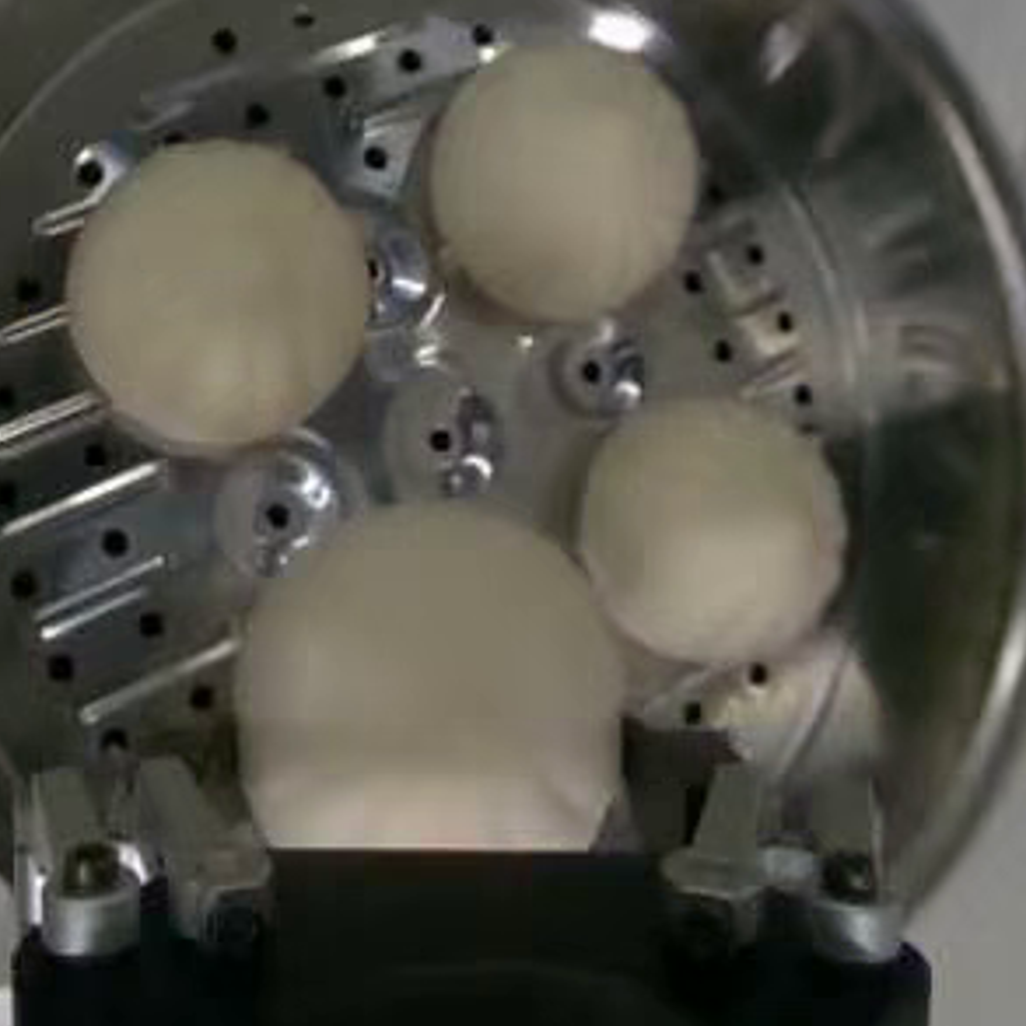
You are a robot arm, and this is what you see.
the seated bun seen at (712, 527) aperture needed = 6.9 cm
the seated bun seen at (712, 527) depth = 29.1 cm
